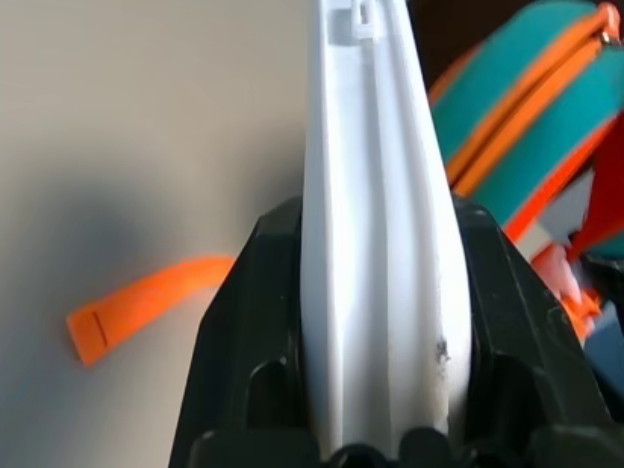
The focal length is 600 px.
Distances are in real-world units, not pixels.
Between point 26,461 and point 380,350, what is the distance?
19.7 cm

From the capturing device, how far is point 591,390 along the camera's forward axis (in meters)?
0.07

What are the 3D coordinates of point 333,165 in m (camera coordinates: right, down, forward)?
(0.004, -0.011, 0.096)

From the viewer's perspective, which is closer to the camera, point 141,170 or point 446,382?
point 446,382

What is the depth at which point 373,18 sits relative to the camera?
0.390 feet

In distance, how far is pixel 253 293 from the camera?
0.09 m

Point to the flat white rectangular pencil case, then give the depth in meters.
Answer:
(371, 206), 0.091 meters

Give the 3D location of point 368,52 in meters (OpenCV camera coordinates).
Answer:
(0.011, -0.035, 0.115)

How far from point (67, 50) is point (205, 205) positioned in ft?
0.44

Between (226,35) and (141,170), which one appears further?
(226,35)

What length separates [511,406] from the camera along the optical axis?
0.08m

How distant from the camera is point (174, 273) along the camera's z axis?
326 millimetres

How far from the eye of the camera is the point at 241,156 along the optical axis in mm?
432

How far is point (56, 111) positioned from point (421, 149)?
0.30 metres

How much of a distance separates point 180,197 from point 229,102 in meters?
0.13

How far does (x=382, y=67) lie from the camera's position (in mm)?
111

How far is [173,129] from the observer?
0.40m

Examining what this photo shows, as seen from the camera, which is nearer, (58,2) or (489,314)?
(489,314)
